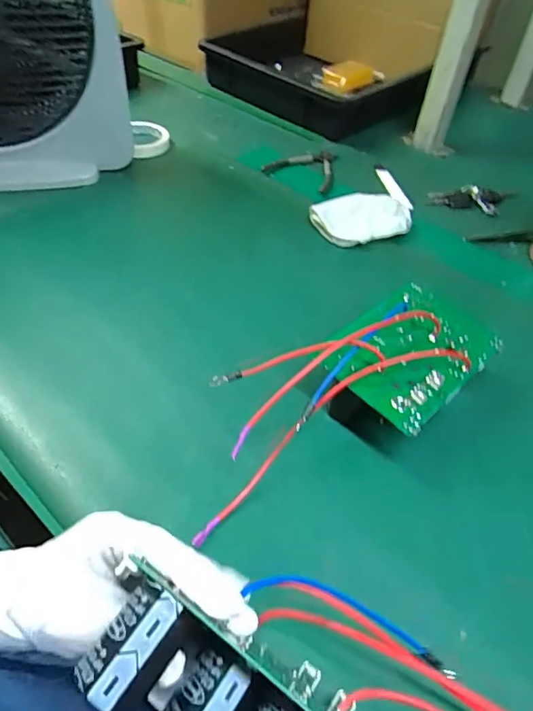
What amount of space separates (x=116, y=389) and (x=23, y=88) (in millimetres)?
433

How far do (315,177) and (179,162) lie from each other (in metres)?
0.221

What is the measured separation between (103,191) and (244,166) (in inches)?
8.73

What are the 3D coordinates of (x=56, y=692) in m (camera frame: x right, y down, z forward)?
(-0.178, 0.285, 0.407)

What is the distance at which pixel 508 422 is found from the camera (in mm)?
465

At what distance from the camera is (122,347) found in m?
0.511

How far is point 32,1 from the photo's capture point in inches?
21.16

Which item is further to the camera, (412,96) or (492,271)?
(412,96)

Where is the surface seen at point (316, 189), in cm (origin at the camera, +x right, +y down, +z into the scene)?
(7.5, -24.9, 71.9)

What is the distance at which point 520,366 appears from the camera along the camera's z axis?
1.666 feet

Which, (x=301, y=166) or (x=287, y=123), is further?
(x=287, y=123)

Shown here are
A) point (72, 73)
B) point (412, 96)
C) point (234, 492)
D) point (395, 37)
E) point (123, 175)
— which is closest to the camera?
point (234, 492)

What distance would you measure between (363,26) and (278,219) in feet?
2.247

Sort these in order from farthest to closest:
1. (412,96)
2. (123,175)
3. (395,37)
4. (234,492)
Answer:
1. (395,37)
2. (412,96)
3. (123,175)
4. (234,492)

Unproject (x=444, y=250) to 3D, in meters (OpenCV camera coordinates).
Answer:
(0.237, -0.140, 0.641)

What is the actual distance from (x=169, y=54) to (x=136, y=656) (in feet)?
3.811

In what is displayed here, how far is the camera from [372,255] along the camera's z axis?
628mm

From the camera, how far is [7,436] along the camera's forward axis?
408 millimetres

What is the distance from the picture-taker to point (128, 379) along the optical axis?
0.478 metres

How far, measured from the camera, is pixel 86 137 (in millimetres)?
675

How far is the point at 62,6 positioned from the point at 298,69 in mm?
646

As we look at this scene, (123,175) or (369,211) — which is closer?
(369,211)

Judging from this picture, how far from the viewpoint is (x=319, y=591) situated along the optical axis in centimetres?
28.4
